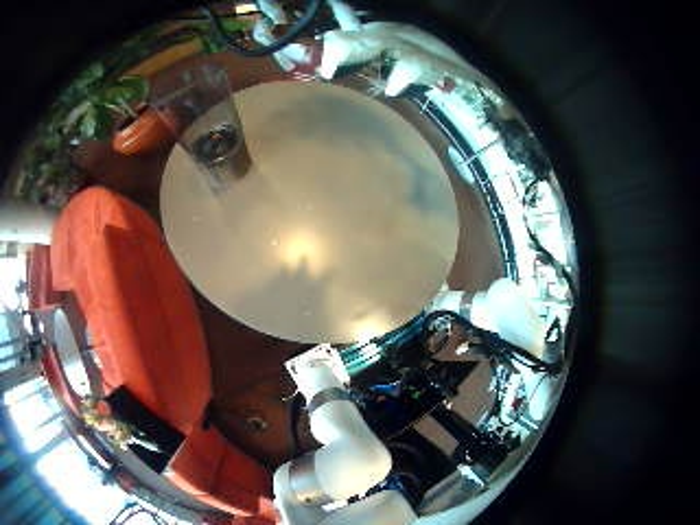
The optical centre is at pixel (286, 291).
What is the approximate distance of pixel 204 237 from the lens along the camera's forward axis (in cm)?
33.0

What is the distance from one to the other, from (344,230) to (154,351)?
0.831 metres

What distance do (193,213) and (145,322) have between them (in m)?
0.556

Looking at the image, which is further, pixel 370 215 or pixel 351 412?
pixel 370 215

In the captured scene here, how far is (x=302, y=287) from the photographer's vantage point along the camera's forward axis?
33.8cm

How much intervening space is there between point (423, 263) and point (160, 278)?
1.094 meters

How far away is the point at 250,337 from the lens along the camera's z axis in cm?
105.2

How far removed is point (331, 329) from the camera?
342 millimetres

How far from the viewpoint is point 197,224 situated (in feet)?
1.077

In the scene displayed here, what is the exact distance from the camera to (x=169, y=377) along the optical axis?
0.596 metres

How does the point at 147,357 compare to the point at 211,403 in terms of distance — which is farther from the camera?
the point at 211,403

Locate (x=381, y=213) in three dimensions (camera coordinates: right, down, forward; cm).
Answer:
(22.9, -18.6, 33.0)

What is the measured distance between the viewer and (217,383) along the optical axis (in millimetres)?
1062

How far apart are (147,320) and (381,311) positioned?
862 millimetres

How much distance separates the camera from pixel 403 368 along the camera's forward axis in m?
0.393

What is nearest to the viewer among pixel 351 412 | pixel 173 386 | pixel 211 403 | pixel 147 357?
pixel 351 412

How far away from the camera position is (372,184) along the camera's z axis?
32.7 centimetres

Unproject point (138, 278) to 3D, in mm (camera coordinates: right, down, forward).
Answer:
(-669, -58, 590)

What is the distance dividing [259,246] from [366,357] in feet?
1.358

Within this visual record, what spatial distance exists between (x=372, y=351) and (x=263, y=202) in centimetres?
48.1

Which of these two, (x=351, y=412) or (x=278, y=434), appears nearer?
(x=351, y=412)

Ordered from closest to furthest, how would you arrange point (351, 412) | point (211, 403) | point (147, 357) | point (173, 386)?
1. point (351, 412)
2. point (147, 357)
3. point (173, 386)
4. point (211, 403)

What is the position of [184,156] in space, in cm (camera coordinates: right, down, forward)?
(-27.1, -36.6, 31.3)
